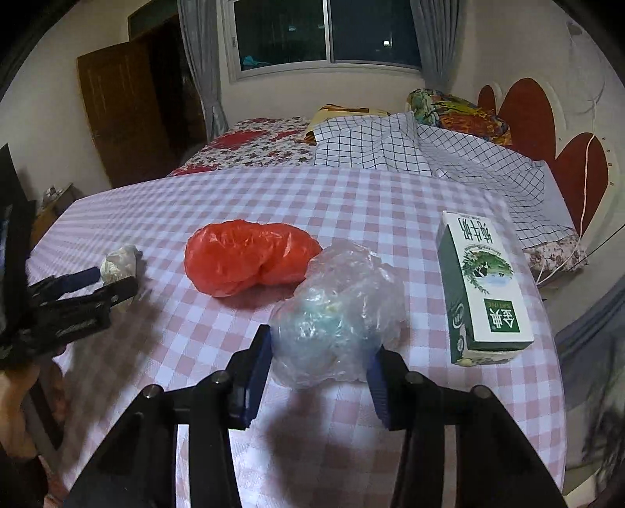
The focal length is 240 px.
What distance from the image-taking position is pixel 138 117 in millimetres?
1650

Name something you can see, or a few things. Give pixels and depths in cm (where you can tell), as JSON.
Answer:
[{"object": "red plastic bag", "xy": [250, 262], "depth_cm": 14.7}, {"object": "crumpled clear plastic bag", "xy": [336, 309]}]

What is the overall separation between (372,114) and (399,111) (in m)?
0.750

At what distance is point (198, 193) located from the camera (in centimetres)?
32.4

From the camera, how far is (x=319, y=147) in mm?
914

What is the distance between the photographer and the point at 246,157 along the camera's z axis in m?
1.065

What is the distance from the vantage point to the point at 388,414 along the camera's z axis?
0.219 feet

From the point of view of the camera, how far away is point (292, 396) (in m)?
0.133

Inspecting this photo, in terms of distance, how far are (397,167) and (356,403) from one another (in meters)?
0.854

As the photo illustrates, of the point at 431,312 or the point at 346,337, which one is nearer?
the point at 346,337

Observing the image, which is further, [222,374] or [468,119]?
[468,119]

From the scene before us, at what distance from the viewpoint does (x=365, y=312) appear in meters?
0.108

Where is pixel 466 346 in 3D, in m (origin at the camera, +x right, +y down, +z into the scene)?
(0.093, 0.048, 0.120)

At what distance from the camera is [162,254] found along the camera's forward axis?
235mm

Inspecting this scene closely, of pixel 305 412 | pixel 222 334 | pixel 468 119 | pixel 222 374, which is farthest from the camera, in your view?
pixel 468 119

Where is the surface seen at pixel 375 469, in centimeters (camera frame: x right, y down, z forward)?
(3.5, 11.3, 9.7)

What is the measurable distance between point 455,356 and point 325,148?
939 mm

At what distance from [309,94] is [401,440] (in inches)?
86.16
